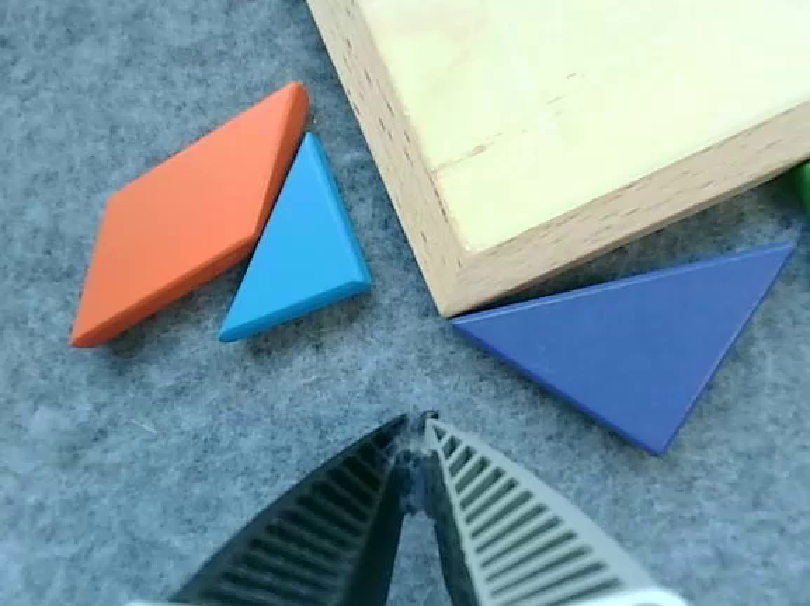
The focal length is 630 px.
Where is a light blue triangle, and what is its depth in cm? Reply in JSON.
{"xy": [298, 248], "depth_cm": 13.2}
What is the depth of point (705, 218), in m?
0.127
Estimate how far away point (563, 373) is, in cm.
12.1
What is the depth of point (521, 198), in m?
0.130
